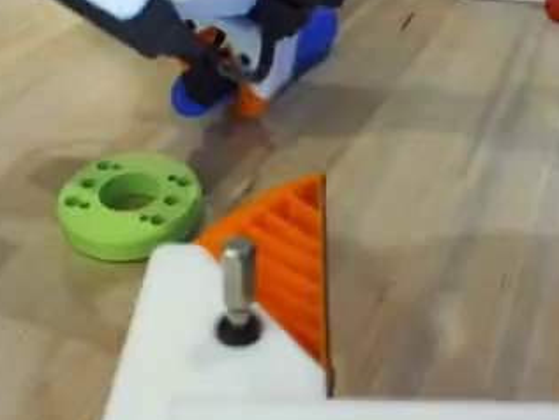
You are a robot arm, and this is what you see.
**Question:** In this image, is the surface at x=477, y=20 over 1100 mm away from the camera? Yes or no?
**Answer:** No.

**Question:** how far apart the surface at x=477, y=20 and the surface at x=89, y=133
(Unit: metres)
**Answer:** Going straight from the surface at x=477, y=20 to the surface at x=89, y=133 covers 0.420 m.

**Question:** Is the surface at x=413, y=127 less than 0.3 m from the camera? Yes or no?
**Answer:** No.

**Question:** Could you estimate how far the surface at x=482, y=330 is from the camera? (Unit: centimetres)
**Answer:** The surface at x=482, y=330 has a depth from the camera of 35.5 cm.

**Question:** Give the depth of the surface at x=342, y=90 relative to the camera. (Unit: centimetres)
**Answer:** Seen from the camera, the surface at x=342, y=90 lies at a depth of 55.2 cm.

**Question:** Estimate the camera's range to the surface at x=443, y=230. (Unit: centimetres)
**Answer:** Relative to the camera, the surface at x=443, y=230 sits at a depth of 41.8 cm.

